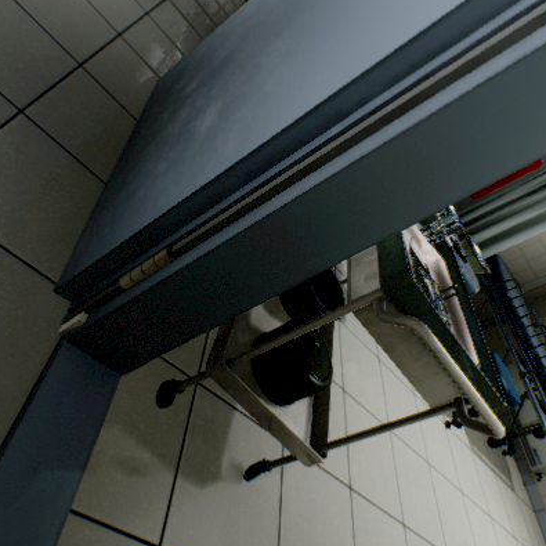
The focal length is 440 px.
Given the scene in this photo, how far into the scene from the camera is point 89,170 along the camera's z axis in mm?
1629

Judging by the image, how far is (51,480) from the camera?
1.09 meters

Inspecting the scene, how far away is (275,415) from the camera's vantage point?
137cm

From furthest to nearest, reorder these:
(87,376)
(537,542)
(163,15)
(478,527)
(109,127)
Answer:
(537,542)
(478,527)
(163,15)
(109,127)
(87,376)

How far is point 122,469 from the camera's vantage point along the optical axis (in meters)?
1.27

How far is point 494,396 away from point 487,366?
0.54 ft

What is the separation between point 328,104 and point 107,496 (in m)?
1.11

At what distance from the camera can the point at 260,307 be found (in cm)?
170

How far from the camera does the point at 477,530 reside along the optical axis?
10.5 feet

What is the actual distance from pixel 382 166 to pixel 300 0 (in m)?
0.89

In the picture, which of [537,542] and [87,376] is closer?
[87,376]

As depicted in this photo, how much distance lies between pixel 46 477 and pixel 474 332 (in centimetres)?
126

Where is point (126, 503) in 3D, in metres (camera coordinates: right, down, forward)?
(-0.38, 0.60, 1.24)

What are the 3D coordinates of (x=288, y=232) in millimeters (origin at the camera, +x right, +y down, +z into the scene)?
(33, -91, 947)

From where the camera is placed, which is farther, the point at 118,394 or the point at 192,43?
the point at 192,43

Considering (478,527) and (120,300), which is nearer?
(120,300)

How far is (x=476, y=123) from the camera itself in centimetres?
75

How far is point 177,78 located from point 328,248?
1.40 meters

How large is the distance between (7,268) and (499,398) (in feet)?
4.47

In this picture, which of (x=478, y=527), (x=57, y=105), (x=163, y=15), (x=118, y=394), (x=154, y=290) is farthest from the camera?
(x=478, y=527)

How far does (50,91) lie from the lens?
1636 mm

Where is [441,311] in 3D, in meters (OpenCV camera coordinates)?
(0.51, 0.11, 1.35)

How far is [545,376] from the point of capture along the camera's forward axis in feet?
12.2
